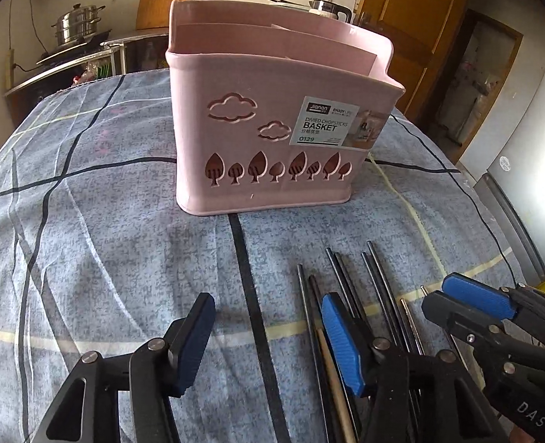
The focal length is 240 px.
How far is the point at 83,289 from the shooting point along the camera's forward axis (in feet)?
0.355

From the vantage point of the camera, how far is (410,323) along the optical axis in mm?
135

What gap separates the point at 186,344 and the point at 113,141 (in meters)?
0.220

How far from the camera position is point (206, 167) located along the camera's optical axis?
141mm

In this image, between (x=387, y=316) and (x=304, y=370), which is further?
(x=387, y=316)

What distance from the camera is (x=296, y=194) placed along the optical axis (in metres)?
0.181

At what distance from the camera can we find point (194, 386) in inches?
3.71

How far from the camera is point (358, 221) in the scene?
0.186 meters

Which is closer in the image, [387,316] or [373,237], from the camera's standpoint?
[387,316]

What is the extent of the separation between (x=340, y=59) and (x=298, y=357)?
196mm

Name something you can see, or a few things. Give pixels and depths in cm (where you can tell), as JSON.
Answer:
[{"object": "grey fridge", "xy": [536, 181]}, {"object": "pink divided chopstick basket", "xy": [272, 127], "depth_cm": 12.9}]

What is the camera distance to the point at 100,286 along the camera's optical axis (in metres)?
0.113

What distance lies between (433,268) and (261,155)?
0.168 m

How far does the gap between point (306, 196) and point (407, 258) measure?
0.319ft

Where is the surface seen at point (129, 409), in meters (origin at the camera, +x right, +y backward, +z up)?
(-0.073, -0.076, -0.094)

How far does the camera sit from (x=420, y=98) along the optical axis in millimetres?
1345

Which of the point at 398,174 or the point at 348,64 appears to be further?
the point at 398,174

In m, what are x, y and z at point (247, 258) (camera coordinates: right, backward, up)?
(-0.015, -0.147, -0.023)
